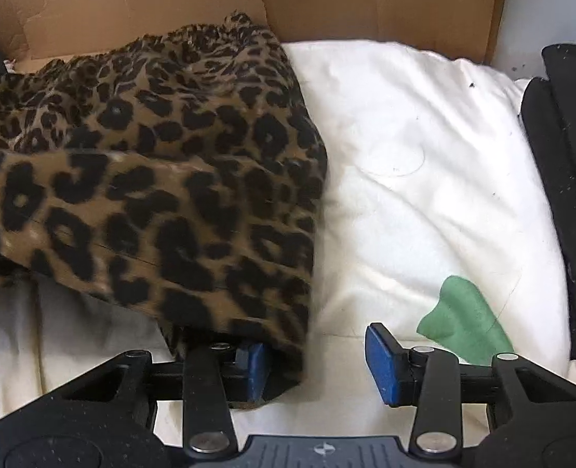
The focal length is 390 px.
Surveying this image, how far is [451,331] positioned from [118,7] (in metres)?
0.488

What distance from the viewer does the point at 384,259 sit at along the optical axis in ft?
0.637

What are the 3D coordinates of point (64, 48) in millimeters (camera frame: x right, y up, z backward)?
(-325, 261, -435)

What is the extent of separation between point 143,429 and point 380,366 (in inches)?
2.76

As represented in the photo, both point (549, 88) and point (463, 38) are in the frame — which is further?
point (463, 38)

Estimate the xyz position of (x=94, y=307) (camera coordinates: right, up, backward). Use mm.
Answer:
(-107, -39, -191)

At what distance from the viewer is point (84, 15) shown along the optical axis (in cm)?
39.6

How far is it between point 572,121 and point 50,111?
0.408 meters

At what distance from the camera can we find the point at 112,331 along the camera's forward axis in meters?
0.180

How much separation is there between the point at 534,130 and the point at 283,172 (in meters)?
0.181

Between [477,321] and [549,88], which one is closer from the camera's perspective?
[477,321]

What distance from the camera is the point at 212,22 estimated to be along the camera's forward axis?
38.8cm

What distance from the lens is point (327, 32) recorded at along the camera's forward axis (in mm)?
373

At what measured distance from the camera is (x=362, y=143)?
255 millimetres

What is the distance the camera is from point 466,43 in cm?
34.0

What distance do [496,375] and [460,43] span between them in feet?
1.240

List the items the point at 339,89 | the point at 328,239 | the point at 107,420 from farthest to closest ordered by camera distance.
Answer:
1. the point at 339,89
2. the point at 328,239
3. the point at 107,420

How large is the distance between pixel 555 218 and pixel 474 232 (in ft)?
0.175

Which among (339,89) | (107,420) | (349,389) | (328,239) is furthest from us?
(339,89)

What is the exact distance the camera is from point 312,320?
6.92 inches

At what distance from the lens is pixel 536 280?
174mm

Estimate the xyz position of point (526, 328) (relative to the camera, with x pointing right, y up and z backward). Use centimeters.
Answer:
(11.5, -4.6, -15.8)

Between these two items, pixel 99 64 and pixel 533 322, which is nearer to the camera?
pixel 533 322
